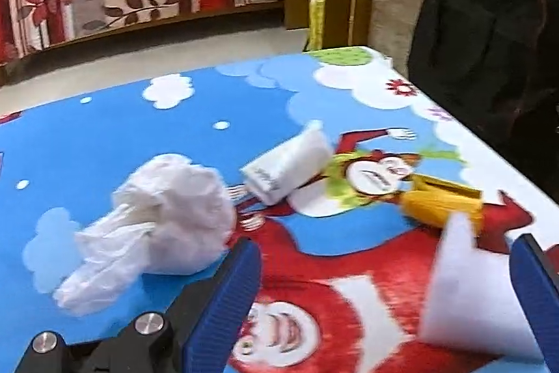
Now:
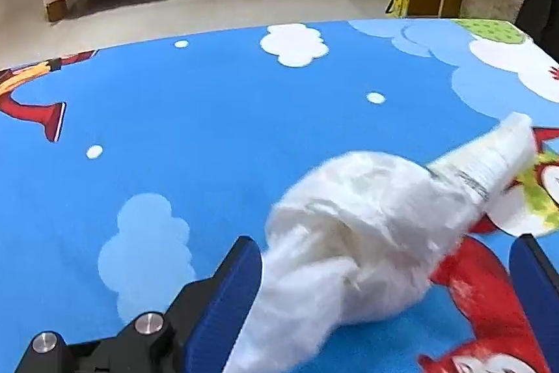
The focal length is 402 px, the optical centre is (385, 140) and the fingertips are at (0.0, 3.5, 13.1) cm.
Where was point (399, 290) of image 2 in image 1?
[192, 248]
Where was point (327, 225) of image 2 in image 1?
[136, 200]
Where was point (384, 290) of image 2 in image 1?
[175, 245]
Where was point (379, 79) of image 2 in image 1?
[228, 111]
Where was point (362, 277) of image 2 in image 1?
[157, 232]
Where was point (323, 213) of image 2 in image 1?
[133, 193]
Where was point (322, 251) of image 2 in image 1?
[137, 217]
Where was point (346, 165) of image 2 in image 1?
[150, 163]
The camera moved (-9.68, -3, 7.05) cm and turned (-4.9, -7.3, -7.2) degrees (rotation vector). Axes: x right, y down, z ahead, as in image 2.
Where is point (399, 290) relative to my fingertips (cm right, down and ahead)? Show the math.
Match in image 1: (192, 248)
Lens distortion: too large to triangulate
Depth ≈ 15.3 cm
Right of the camera ≈ 0.5 cm
Down from the camera ≈ 6.0 cm
Offset = (right, down, depth) − fingertips = (0.5, 6.0, 15.3) − (0.0, 3.5, 13.1) = (0.5, 2.5, 2.2) cm
Between the fingers? no
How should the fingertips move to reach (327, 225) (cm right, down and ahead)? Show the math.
Match in image 1: (136, 200)
Lens distortion: too large to triangulate
Depth ≈ 14.2 cm
Right of the camera = (x − centre x) × depth ÷ focal length = (327 − 385) × 14.2 ÷ 402 = -2.0 cm
Down from the camera = (y − centre y) × depth ÷ focal length = (225 − 140) × 14.2 ÷ 402 = 3.0 cm
Offset = (right, down, depth) − fingertips = (-2.0, 3.0, 14.2) − (0.0, 3.5, 13.1) = (-2.0, -0.5, 1.1) cm
Between the fingers? maybe
